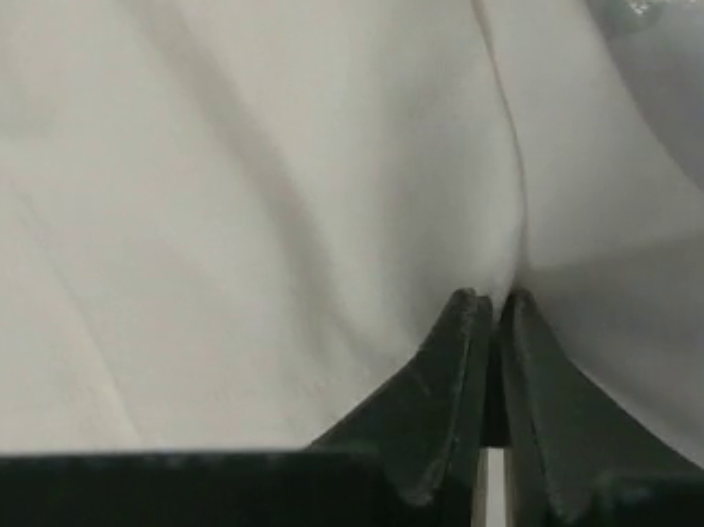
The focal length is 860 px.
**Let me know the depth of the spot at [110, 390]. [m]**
0.196 meters

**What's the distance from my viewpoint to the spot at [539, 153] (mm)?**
132 millimeters

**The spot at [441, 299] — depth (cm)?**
14.8 centimeters

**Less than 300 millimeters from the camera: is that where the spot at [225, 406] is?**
yes

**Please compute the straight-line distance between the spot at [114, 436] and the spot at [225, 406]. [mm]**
35 millimeters

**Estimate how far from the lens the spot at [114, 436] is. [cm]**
20.1 centimeters

